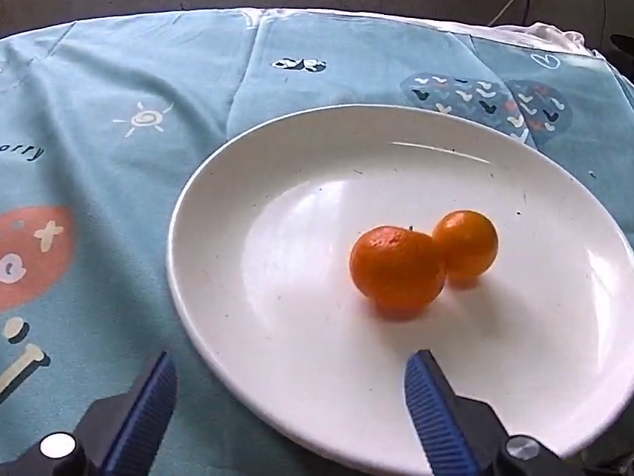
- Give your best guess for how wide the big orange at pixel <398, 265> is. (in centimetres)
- 4 cm
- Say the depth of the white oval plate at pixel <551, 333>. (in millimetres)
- 208 mm
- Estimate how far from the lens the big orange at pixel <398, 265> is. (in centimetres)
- 20 cm
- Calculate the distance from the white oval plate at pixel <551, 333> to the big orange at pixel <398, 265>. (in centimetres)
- 10 cm
